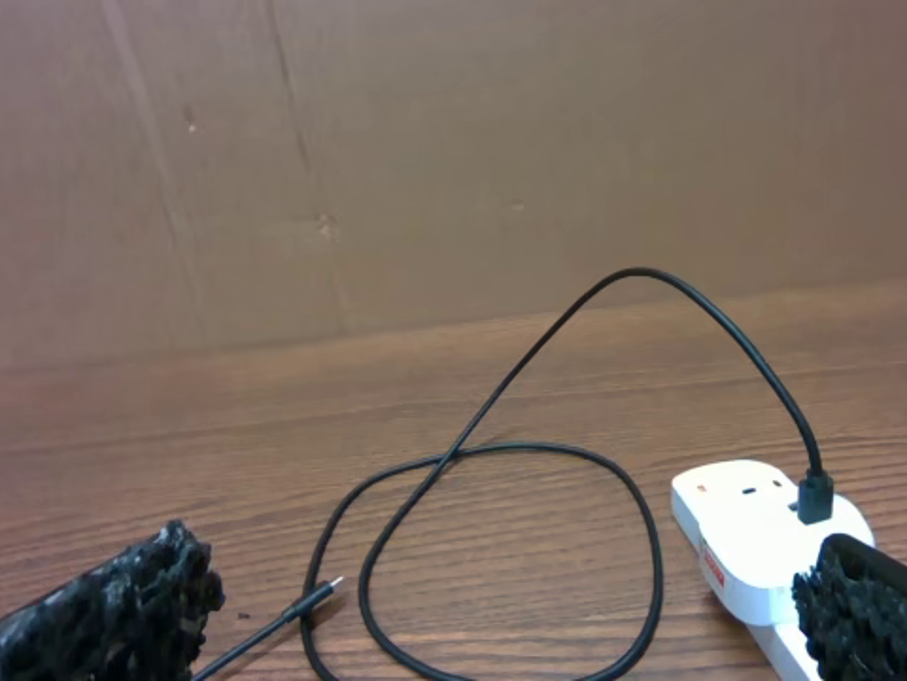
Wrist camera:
How far must I translate sideways so my jaws align with the strip located at (741, 540), in cm?
Looks like 9.5 cm right.

How far to go forward till I'm level with the strip located at (741, 540), in cm?
The strip located at (741, 540) is 13.2 cm ahead.

